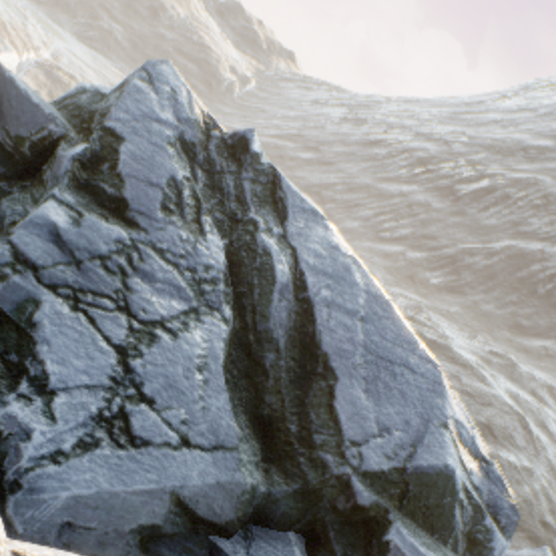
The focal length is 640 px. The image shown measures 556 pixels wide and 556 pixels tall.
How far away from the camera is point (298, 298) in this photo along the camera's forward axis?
14105mm

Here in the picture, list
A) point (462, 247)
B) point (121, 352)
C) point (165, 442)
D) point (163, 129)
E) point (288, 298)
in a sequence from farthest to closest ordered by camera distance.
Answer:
1. point (462, 247)
2. point (163, 129)
3. point (288, 298)
4. point (121, 352)
5. point (165, 442)

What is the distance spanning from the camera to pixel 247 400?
12.6 metres

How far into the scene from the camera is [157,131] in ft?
49.1

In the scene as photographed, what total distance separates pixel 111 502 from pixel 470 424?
31.2ft

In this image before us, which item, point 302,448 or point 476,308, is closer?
point 302,448

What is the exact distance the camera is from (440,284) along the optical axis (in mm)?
75818

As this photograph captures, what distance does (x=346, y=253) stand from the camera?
15531 mm

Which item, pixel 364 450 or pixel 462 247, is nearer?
pixel 364 450

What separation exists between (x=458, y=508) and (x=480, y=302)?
208 ft

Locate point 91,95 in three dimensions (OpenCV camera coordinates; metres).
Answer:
(-4.99, -4.61, 17.96)

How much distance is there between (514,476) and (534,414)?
14.8 m

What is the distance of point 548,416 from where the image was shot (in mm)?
48659

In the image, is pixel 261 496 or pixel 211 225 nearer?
pixel 261 496

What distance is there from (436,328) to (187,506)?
132ft

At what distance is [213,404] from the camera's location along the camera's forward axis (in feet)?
36.0

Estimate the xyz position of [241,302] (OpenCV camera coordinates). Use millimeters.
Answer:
(-791, 576, 13662)

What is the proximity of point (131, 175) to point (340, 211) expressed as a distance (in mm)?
70891

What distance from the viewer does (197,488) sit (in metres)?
9.76

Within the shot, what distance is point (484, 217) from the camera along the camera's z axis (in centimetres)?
8573

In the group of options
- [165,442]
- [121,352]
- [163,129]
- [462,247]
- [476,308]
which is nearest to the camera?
[165,442]

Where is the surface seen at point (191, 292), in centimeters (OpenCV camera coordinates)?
(-169, 33, 1254)

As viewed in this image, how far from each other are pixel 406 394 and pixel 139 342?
6.09 m
